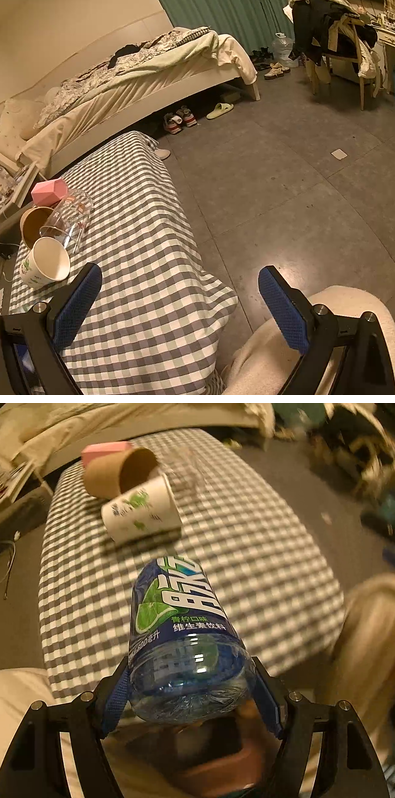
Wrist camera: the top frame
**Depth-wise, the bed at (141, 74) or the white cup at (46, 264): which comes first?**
The white cup.

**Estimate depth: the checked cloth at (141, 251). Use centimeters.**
Around 23.8 centimeters.

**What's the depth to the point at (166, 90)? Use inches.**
Around 49.4 inches.

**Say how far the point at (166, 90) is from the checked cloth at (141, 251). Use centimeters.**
It's about 131.0 centimeters.

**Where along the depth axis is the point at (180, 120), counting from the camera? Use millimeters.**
Somewhere near 1462 millimeters.

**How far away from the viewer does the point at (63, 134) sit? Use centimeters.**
About 118.9 centimeters from the camera.

